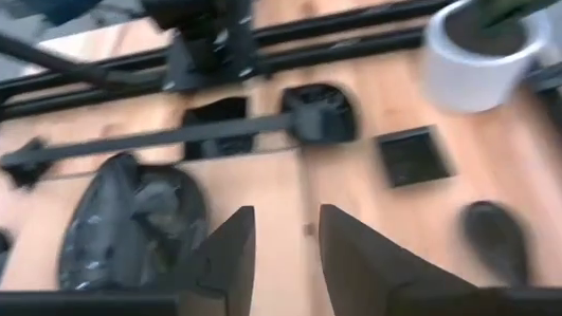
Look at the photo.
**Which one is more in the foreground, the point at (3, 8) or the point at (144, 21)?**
the point at (144, 21)

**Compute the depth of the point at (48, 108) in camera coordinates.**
49.2 cm or so.

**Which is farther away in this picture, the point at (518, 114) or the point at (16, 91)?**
The more distant is the point at (16, 91).

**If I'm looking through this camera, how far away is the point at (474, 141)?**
About 36.4 cm from the camera.

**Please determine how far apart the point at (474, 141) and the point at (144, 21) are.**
About 52.9 cm.

